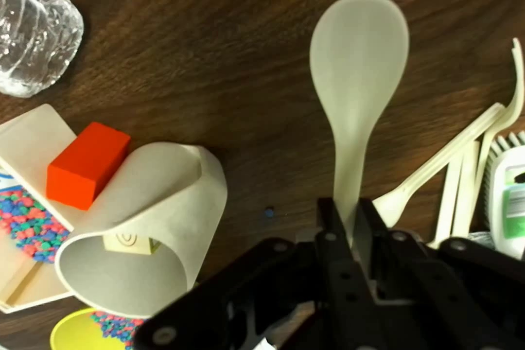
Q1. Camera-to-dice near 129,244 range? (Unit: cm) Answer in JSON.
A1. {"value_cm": 25.6}

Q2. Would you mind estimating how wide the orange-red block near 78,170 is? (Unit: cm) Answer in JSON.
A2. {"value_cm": 3.4}

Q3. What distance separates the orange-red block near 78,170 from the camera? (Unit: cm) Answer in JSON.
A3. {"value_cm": 22.6}

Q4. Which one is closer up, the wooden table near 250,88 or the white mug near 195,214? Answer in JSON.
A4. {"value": "white mug"}

